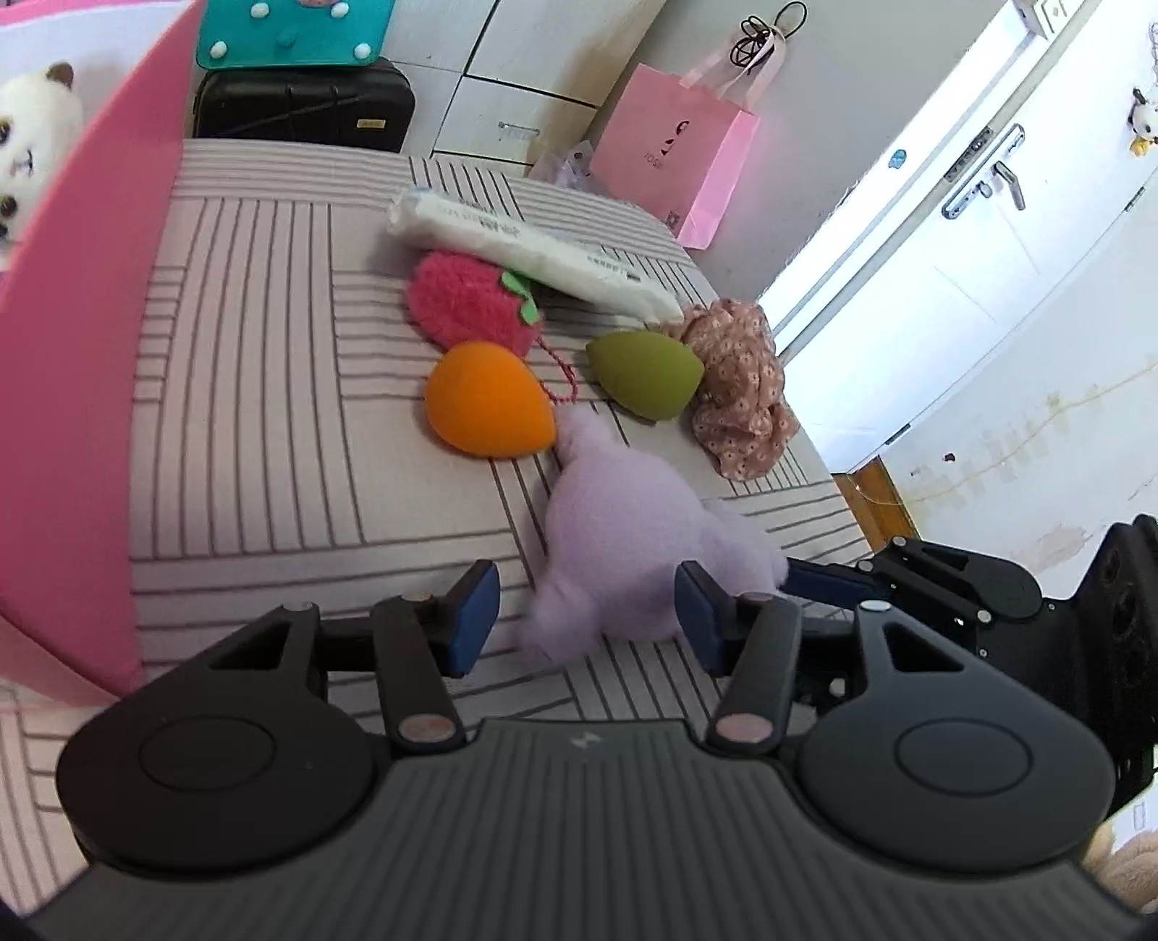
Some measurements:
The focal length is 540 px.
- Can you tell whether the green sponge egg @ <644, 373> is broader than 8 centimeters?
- nope
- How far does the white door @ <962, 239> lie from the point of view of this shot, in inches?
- About 28.0 inches from the camera.
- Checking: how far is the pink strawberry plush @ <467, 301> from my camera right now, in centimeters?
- Around 19.9 centimeters.
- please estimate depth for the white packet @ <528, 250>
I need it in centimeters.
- Roughly 20.7 centimeters.
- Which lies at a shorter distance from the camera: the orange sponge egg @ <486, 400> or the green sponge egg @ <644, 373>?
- The orange sponge egg is nearer the lens.
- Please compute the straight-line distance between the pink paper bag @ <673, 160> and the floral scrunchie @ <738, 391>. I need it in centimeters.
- Approximately 71.0 centimeters.
